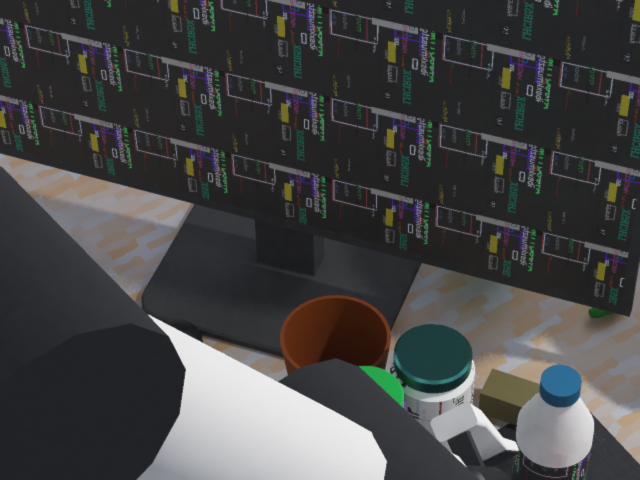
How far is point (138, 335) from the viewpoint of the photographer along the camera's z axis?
643 mm

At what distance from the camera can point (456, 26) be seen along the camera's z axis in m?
1.337

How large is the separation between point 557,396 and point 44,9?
20.75 inches

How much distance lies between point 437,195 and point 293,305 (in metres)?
0.193

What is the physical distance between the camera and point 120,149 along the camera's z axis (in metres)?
1.572

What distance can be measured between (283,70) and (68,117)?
0.233 meters

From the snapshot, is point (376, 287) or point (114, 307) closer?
point (114, 307)

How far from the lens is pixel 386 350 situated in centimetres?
141.9

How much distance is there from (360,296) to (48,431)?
965 mm

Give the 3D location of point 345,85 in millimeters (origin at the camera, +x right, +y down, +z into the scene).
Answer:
(20, -121, 1420)

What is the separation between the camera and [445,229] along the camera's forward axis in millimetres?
1495

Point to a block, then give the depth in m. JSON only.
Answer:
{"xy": [505, 395], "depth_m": 1.494}

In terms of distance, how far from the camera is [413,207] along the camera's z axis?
4.889 feet

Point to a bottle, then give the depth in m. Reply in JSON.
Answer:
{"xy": [554, 430], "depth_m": 1.332}

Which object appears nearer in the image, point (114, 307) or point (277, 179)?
point (114, 307)

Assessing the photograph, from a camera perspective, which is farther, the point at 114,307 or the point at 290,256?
the point at 290,256

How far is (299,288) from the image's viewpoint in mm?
1605

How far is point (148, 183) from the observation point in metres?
1.590

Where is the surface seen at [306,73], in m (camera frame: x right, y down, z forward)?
(-0.011, -0.131, 1.426)
